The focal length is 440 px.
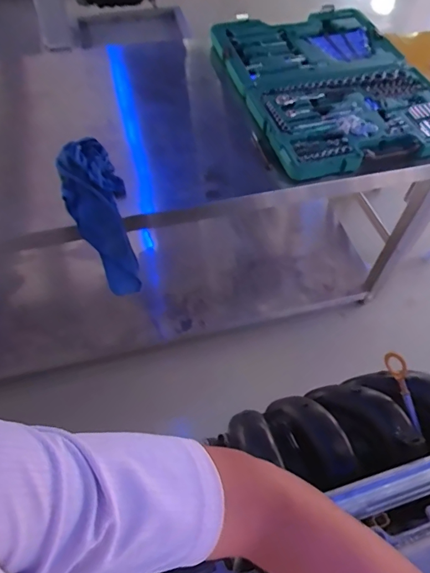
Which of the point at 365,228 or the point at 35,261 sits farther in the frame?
the point at 365,228

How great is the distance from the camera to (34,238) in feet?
3.291

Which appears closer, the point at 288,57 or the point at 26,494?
the point at 26,494

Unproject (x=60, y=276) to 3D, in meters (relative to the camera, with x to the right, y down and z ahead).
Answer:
(-0.611, -0.038, 1.726)

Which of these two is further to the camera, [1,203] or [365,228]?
[365,228]

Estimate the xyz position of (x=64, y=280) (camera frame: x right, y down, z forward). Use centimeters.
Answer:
(-59.4, -2.5, 171.9)

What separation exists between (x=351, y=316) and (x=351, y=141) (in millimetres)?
909

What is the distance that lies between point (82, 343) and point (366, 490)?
1.279 metres

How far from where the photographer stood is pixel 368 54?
1363 mm

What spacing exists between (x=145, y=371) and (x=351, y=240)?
109.7 cm

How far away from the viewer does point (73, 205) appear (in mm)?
1053

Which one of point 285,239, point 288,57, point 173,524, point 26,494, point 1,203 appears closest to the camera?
point 26,494

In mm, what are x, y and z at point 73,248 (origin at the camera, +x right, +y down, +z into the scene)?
(-564, -152, 1742)

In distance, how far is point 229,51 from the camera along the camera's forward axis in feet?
4.293

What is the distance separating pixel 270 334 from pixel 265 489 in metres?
1.470

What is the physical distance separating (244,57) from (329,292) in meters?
0.923

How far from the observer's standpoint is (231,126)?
1.279m

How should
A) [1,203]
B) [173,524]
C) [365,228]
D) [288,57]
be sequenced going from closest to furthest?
[173,524], [1,203], [288,57], [365,228]

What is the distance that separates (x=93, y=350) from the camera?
1.557 metres

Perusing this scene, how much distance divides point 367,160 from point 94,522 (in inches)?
42.86

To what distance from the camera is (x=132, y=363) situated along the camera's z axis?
1.616 meters

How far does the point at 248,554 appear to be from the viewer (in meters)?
0.313

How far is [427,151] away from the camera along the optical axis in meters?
1.142
